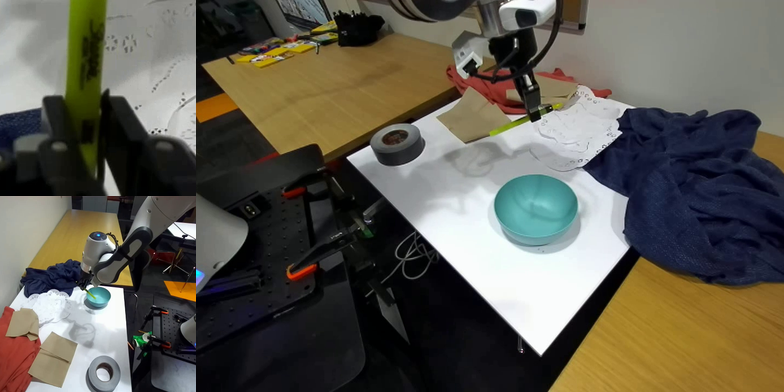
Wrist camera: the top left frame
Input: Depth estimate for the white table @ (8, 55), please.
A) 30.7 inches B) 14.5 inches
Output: B
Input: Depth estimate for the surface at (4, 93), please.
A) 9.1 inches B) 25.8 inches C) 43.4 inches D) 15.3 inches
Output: D
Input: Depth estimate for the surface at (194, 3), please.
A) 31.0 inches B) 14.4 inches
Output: B
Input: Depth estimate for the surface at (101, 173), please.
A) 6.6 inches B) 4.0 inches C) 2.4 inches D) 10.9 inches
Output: A
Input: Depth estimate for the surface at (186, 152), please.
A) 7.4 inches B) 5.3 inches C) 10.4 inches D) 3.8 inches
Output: B
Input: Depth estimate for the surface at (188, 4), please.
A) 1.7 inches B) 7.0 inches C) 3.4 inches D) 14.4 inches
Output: D
